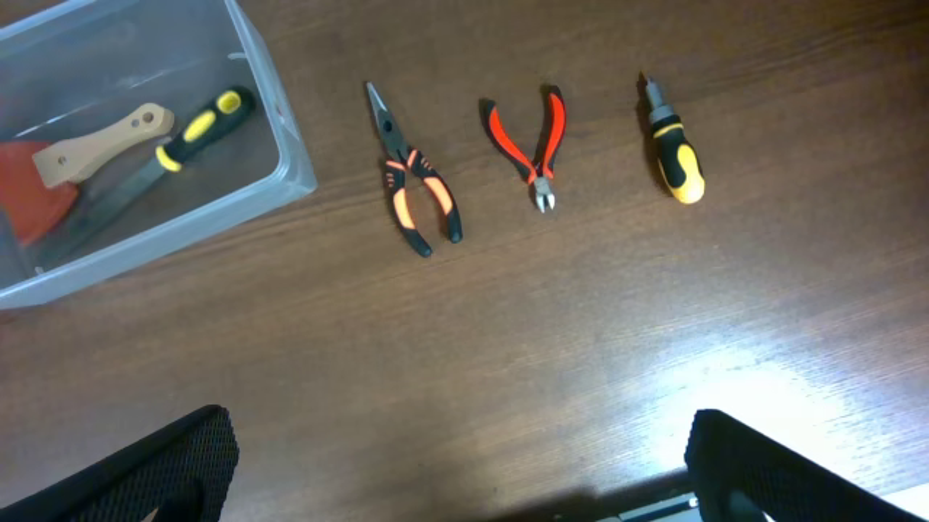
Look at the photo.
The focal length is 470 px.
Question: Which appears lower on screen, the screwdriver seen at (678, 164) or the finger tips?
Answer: The finger tips.

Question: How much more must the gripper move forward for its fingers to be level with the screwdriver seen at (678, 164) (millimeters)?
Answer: Around 327 mm.

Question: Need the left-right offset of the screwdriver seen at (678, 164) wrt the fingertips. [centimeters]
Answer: 18.4 cm right.

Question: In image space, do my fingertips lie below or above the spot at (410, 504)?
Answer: Above.

